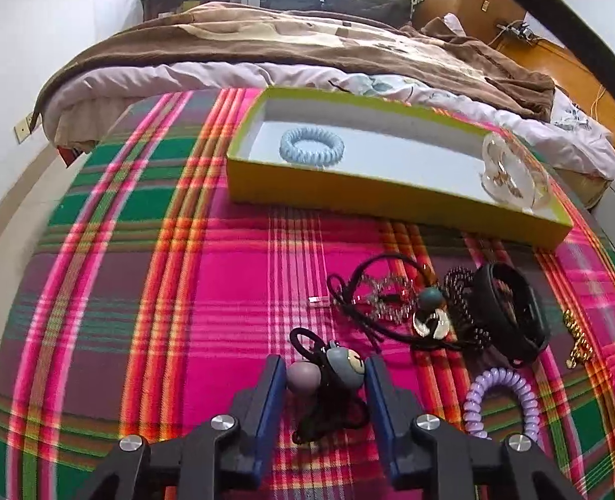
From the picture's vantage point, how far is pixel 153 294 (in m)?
0.151

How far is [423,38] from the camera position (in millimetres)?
1469

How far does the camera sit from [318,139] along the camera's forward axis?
0.860ft

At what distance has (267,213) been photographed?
0.199 m

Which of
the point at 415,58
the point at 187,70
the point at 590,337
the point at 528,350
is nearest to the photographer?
the point at 528,350

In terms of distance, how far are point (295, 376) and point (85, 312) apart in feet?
0.402

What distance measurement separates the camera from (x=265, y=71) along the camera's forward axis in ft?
1.881

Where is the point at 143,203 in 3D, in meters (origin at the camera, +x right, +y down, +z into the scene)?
(-0.116, -0.035, 0.197)

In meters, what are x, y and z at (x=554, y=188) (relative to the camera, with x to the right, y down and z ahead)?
(0.318, -0.091, 0.306)

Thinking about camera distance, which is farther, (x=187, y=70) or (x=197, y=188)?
(x=187, y=70)

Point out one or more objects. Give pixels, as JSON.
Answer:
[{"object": "black hair tie", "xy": [330, 394]}]

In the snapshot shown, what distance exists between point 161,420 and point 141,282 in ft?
0.252

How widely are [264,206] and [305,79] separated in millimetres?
494

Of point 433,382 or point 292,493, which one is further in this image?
point 433,382

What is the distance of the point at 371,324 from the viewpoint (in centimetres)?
14.0

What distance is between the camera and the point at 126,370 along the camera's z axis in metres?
0.121

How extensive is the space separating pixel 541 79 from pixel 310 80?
1.201 metres

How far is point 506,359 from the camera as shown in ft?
0.473
